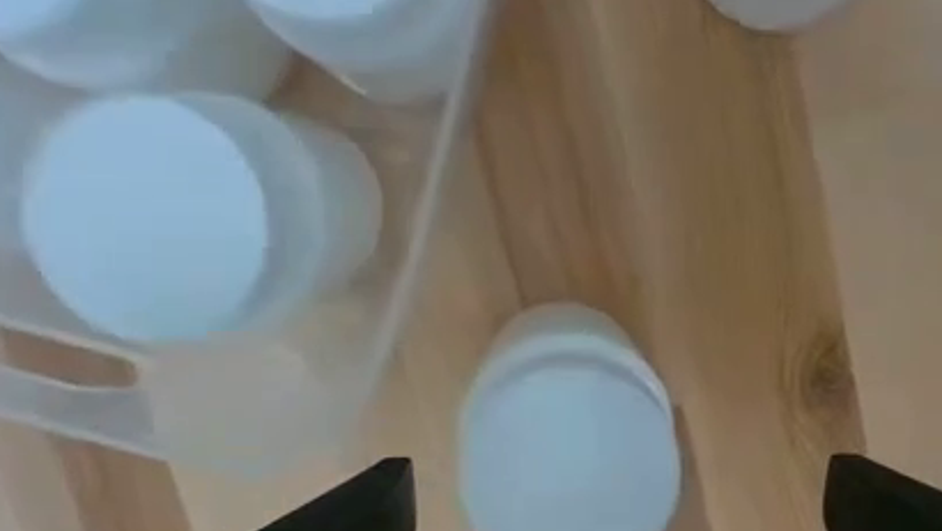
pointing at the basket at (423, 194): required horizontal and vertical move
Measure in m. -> left by 0.043; up by 0.032
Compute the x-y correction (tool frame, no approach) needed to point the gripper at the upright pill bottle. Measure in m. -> left by 0.009; up by 0.004
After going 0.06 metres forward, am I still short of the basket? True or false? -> True
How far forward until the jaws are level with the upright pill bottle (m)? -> 0.009
